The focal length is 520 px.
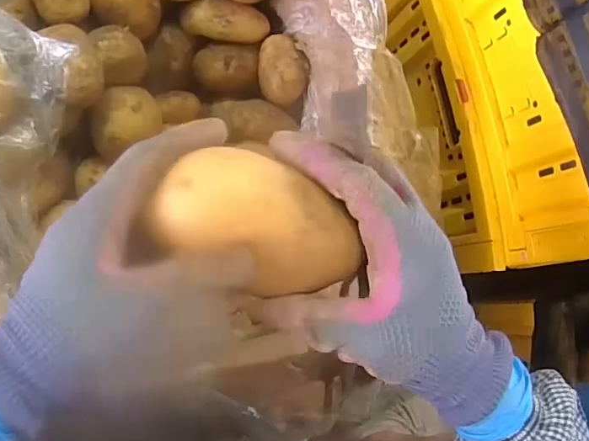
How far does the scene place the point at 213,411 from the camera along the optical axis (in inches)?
14.60

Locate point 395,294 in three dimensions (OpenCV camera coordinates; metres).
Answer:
(0.049, 0.033, 0.243)

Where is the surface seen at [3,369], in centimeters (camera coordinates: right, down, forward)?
(-12.1, 6.0, 18.5)

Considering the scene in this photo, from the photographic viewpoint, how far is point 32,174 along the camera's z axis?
424 mm

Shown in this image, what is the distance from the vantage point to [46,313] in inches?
7.73

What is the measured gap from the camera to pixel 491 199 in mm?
552

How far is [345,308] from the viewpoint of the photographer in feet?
0.802

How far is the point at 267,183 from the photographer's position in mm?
229

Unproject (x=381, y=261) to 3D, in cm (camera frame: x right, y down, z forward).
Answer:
(4.1, 1.8, 24.3)

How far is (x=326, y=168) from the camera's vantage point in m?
0.240

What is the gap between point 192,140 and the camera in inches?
9.28

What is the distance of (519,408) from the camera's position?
253 millimetres
